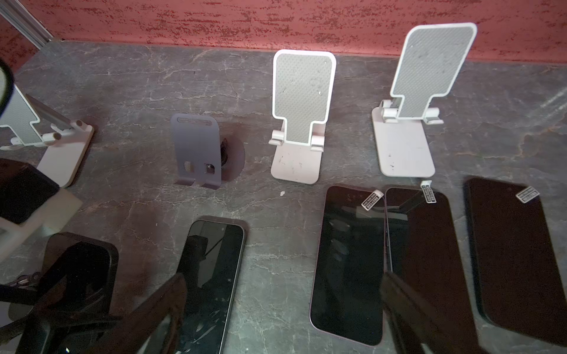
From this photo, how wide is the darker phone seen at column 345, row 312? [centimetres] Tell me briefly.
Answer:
About 7.0 cm across.
